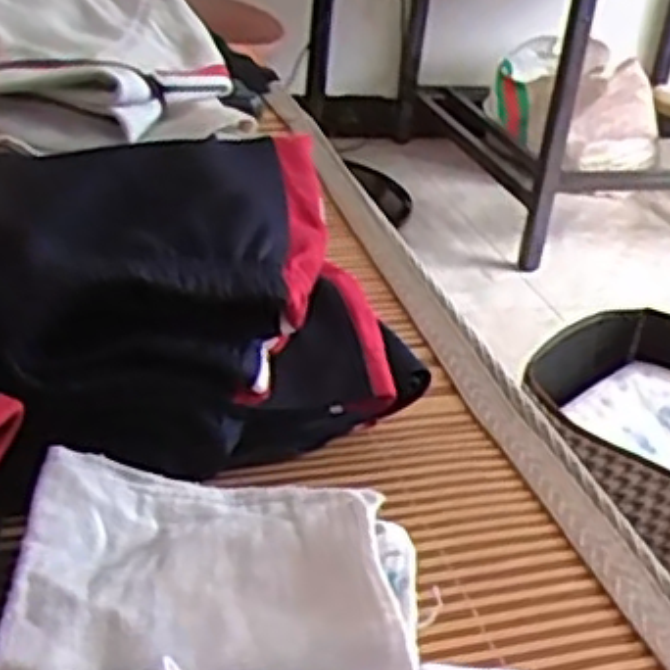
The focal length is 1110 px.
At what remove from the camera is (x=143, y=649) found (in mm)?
380

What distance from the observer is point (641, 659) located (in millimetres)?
434

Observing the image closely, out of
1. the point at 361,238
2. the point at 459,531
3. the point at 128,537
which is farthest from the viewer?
the point at 361,238

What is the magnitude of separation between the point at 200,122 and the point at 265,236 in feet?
0.601

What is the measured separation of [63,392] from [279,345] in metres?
0.092

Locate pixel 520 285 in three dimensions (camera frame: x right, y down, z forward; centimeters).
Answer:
(32.8, -8.9, 196.3)

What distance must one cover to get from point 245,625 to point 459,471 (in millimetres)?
189

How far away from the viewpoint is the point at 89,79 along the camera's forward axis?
63.2 cm

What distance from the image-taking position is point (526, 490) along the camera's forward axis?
53.0 centimetres

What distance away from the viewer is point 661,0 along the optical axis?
7.573 feet

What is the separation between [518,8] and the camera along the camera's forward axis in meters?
2.572

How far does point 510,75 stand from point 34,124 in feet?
6.016

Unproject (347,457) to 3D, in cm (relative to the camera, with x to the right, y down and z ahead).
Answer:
(0.6, 6.1, 55.3)

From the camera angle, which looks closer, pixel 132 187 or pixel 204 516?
pixel 204 516

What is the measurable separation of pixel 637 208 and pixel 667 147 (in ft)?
0.654

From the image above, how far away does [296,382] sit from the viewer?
1.604 ft

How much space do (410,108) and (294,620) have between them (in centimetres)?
242.7

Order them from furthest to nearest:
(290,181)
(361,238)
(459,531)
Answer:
(361,238) > (290,181) > (459,531)

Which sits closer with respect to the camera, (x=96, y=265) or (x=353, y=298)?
(x=96, y=265)

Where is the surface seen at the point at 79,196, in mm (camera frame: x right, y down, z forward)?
(-125, -67, 545)

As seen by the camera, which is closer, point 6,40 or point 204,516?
point 204,516

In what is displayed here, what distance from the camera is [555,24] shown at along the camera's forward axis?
105.05 inches

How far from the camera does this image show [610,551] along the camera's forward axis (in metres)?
0.488
